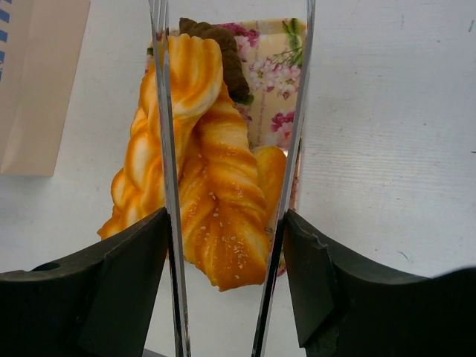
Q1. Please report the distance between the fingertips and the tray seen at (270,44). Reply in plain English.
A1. The straight-line distance between the gripper tips and the tray is 0.275 metres.

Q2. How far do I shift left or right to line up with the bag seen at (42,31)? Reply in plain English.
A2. The side-to-side move that centers the gripper on the bag is 0.257 metres to the left.

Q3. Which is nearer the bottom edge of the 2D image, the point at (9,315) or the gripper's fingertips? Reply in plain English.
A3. The point at (9,315) is nearer the bottom of the 2D image than the gripper's fingertips.

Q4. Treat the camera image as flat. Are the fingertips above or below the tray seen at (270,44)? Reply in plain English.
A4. In the camera image, the fingertips are below the tray seen at (270,44).

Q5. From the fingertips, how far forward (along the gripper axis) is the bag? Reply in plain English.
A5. The fingertips would come level with the bag after a forward move of 0.315 metres.

